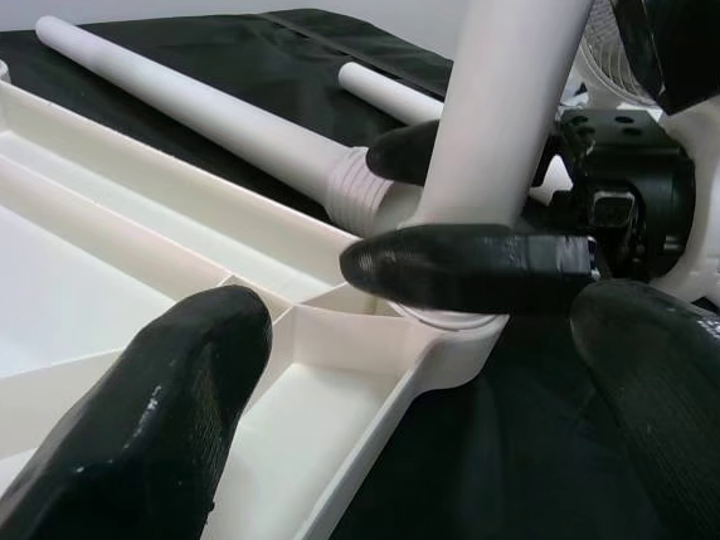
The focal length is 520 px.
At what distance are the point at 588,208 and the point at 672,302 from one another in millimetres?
73

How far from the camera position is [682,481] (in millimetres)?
68

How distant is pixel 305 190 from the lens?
263 millimetres

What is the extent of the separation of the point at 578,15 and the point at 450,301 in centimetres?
8.0

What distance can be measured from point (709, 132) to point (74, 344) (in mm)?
213

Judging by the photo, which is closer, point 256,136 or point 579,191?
point 579,191

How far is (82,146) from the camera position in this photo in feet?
0.873

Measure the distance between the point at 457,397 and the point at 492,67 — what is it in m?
0.134

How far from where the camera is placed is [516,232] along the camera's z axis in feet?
0.411

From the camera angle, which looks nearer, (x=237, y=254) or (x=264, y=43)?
(x=237, y=254)

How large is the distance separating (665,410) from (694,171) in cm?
9.4

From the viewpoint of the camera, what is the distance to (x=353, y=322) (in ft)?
0.597

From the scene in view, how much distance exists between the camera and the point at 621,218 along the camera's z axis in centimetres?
14.1

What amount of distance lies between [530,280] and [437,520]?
101 mm

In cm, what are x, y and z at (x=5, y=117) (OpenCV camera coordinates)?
(-19.1, -8.2, 28.4)

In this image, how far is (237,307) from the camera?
0.283 ft

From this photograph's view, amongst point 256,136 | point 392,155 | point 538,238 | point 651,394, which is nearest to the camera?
point 651,394

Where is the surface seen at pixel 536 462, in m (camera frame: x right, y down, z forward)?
(0.069, 0.075, 0.199)

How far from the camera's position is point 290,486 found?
0.524ft

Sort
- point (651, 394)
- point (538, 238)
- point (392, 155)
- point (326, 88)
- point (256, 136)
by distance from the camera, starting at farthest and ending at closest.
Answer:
point (326, 88) → point (256, 136) → point (392, 155) → point (538, 238) → point (651, 394)

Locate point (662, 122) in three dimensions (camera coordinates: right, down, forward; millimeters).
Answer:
(91, -45, 151)

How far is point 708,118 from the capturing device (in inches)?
5.15

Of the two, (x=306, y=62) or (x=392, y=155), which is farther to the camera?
(x=306, y=62)
